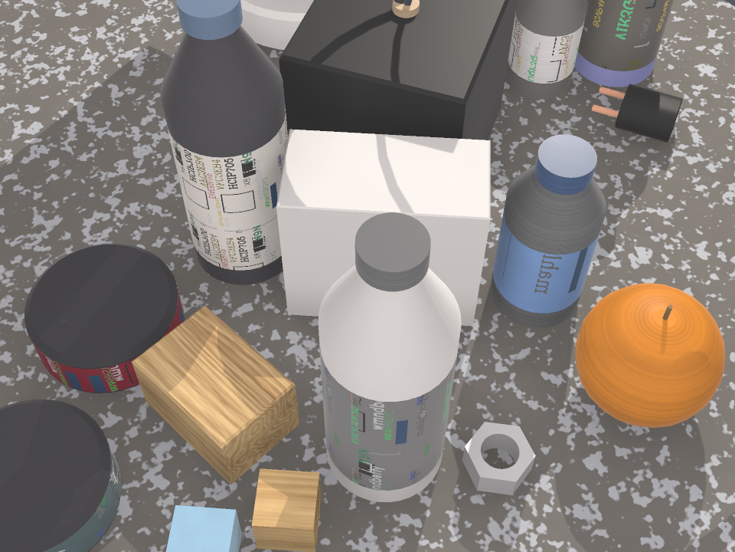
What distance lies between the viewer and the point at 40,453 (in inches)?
19.42

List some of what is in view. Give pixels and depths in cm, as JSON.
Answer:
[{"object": "bottle", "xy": [387, 363], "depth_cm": 41.1}]

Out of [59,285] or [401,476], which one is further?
[59,285]

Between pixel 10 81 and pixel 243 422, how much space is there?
1.163 feet

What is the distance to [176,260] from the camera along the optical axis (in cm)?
60.9

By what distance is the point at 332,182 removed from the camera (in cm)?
51.5

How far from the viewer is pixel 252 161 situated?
20.30 inches

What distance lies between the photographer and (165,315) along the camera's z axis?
0.543 meters

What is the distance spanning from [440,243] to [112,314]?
18.5 cm

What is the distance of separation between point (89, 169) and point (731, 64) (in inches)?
18.16

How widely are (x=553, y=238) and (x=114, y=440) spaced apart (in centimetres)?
26.0

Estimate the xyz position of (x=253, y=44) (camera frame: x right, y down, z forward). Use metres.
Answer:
(-0.057, -0.116, 0.493)

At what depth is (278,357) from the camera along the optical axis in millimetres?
568

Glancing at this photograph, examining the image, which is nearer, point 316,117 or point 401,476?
point 401,476

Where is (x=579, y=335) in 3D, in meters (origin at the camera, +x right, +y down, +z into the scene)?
(0.114, 0.032, 0.528)

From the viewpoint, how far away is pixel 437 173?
0.518 m

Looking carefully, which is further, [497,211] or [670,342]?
[497,211]

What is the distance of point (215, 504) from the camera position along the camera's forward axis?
515 millimetres
